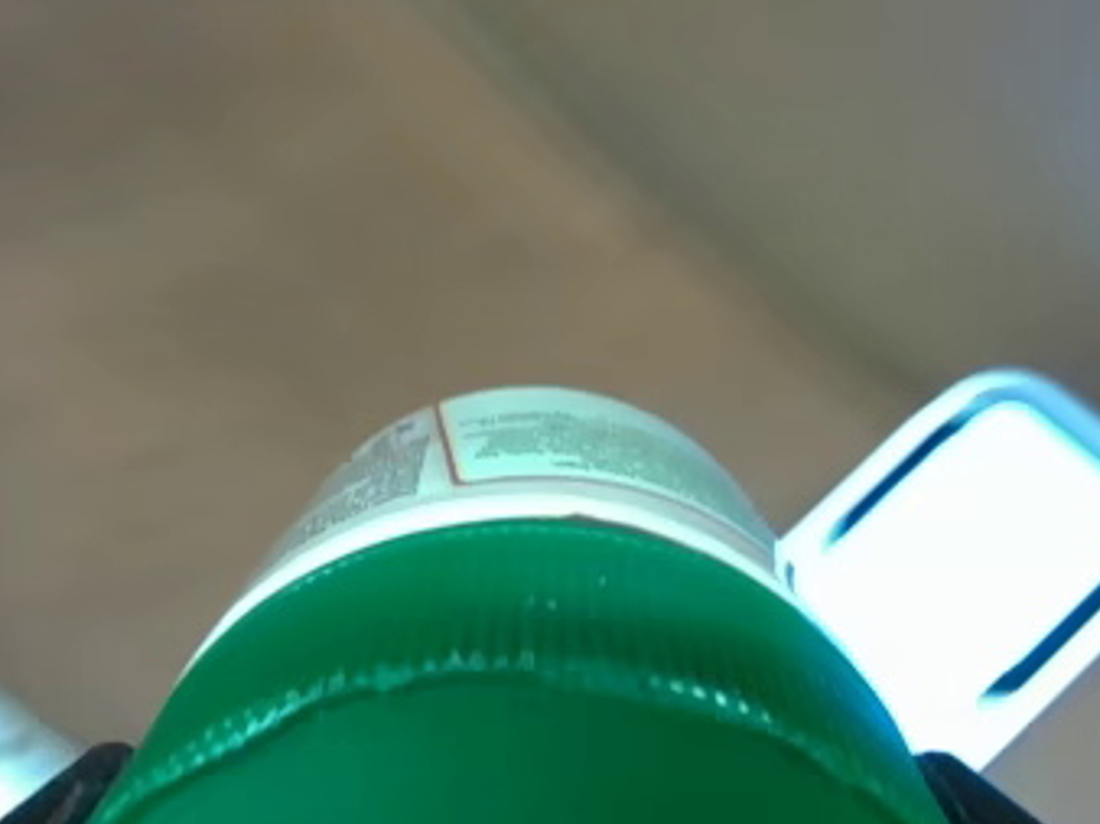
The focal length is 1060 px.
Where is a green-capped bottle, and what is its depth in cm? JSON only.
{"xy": [535, 692], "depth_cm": 6.8}
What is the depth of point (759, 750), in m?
0.068
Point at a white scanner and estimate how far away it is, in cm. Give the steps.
Position in the image: (1000, 535)
Edge pixels: (883, 445), (1091, 660)
Size in pixels = sqrt((1091 - 883)^2 + (660 - 445)^2) = 299 px
True size: about 8.8 cm
Distance = focal length * true size / size in pixels = 1060 * 8.8 / 299 = 31.2 cm
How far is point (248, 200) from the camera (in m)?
0.518
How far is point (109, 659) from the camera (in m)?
0.382
